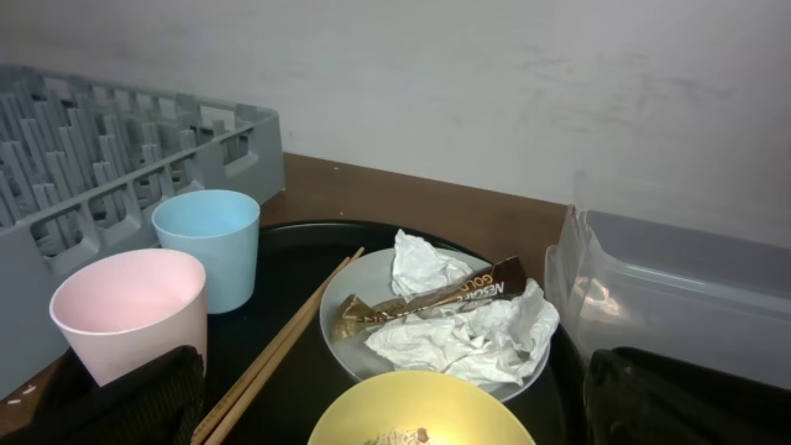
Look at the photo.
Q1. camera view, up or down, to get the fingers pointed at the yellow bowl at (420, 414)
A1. down

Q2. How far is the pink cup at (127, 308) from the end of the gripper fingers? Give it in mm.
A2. 233

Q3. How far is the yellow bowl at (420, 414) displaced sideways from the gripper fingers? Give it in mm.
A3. 17 to the right

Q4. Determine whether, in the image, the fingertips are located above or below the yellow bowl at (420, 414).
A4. above

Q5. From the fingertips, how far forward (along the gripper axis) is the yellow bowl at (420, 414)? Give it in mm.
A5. 98

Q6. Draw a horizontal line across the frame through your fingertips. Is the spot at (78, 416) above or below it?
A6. below

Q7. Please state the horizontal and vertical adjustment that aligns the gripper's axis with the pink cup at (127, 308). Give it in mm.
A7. 170 to the left and 85 down

